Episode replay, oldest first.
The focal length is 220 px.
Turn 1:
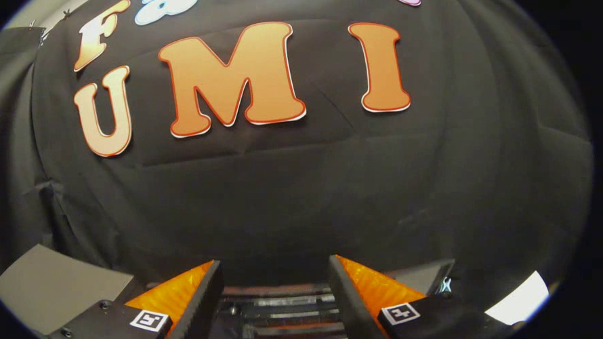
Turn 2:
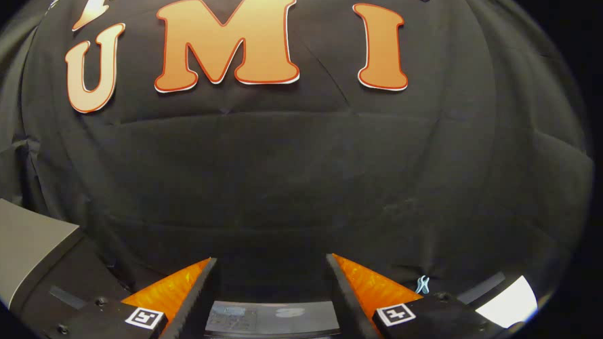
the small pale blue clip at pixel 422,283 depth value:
86.6 cm
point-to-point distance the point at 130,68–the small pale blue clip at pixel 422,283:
159.3 cm
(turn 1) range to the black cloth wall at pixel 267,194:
59.0 cm
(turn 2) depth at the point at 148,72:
41.2 cm
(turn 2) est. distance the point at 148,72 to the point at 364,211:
76.9 cm
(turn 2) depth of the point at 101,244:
57.7 cm
